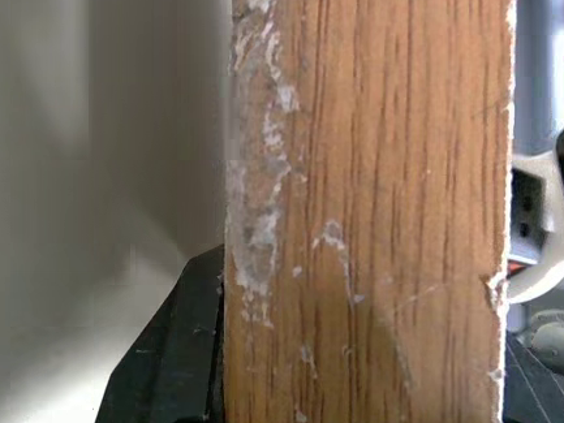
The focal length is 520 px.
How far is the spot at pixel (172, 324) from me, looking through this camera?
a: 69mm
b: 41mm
a
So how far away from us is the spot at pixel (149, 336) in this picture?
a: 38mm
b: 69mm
b
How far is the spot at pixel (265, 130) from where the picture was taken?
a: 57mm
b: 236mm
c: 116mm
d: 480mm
a
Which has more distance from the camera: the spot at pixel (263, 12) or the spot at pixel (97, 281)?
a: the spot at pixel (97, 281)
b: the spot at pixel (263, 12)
a
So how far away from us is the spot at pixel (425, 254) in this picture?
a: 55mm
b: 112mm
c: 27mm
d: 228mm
a
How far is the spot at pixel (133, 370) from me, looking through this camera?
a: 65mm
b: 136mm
a
